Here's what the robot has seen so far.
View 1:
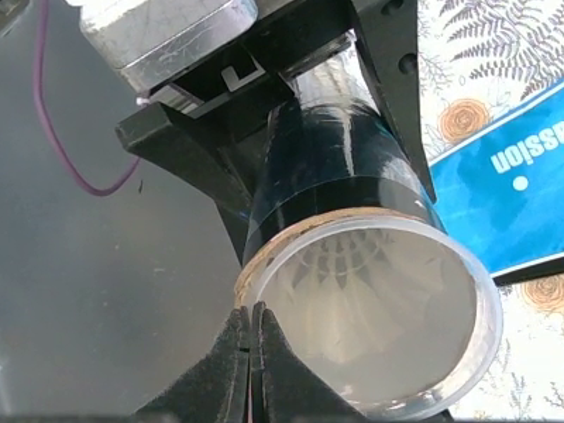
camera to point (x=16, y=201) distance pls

69.1 cm or so.

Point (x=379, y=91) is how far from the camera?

About 22.7 cm.

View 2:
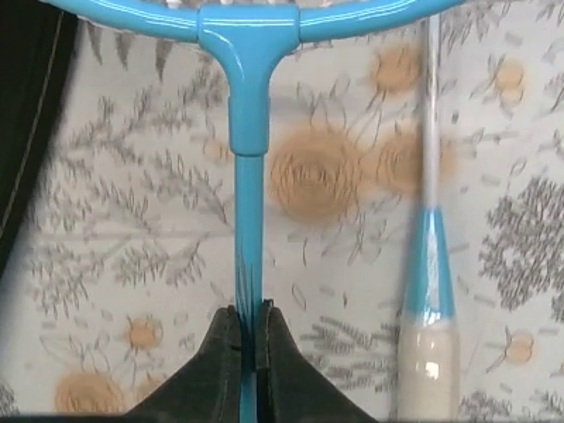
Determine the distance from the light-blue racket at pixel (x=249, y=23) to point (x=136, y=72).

About 15.6 cm.

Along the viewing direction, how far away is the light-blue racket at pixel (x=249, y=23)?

It's 11.4 cm away.

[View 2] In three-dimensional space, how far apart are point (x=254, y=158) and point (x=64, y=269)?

18.8 cm or so.

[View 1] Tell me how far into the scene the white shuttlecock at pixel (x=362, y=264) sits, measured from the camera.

Close to 16.4 cm.

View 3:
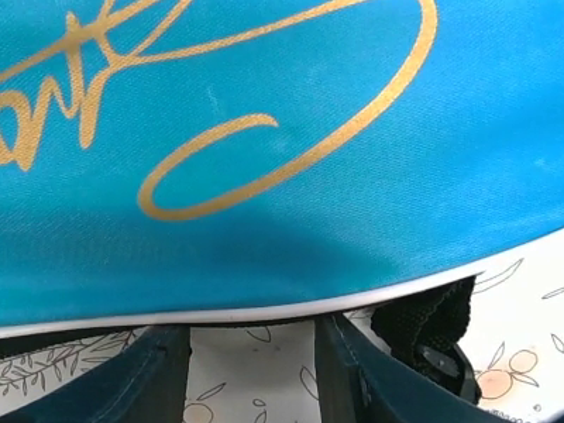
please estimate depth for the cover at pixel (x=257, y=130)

The depth is 11.2 cm.

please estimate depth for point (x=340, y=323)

12.8 cm or so.

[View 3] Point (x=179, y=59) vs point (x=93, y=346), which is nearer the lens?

point (x=179, y=59)

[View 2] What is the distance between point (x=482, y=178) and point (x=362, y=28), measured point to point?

14.5 cm

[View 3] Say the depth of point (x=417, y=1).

Roughly 10.8 cm.

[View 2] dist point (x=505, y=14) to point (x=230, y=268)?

About 15.9 cm apart.

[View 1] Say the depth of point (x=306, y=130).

21.2 cm.

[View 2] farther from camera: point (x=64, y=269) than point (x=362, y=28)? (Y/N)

Y

